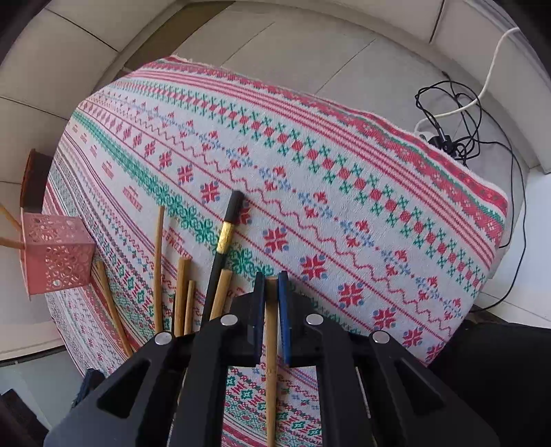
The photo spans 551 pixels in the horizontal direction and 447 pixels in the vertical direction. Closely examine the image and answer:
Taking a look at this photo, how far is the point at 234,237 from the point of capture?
137mm

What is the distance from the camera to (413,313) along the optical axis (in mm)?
104

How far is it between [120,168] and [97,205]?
0.060m

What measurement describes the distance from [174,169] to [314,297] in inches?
5.52

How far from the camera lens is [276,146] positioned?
130mm

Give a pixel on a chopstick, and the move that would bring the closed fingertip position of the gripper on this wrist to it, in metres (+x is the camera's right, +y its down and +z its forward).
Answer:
[270,360], offset (-0.002, 0.052, -0.009)

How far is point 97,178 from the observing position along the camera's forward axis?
19.1 centimetres

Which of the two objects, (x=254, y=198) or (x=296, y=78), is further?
(x=296, y=78)

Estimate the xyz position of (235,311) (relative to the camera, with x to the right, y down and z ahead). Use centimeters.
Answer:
(-1.6, 3.6, 8.4)

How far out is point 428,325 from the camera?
10.0 centimetres

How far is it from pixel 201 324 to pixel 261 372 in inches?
2.25

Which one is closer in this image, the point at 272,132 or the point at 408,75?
the point at 272,132

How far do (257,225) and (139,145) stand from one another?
0.489 feet

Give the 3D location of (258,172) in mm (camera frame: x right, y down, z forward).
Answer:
(-9, -35, 133)

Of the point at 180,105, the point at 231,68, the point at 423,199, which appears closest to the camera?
the point at 423,199

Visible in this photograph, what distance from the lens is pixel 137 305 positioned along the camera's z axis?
16.2 centimetres

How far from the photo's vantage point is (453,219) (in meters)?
0.097

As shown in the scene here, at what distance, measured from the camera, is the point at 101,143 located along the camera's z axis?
7.68 inches
